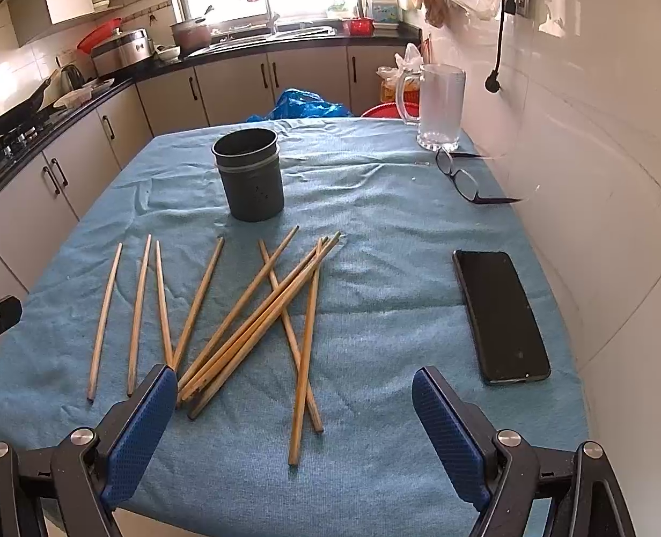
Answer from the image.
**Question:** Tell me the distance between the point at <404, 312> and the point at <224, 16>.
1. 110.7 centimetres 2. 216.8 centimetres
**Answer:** 2

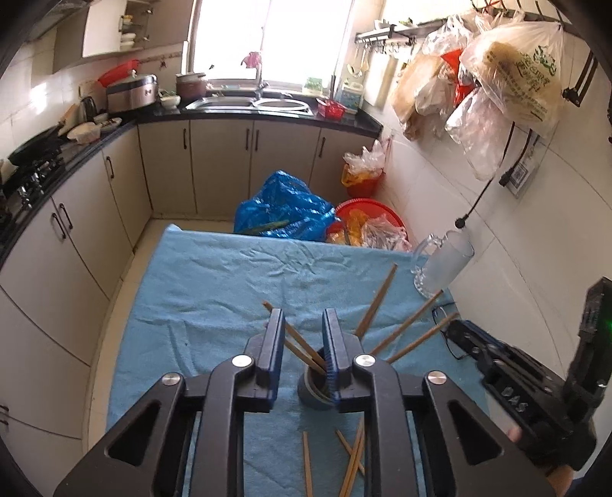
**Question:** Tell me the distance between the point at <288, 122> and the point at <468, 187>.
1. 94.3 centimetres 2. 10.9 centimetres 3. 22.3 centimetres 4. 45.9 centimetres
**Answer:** 1

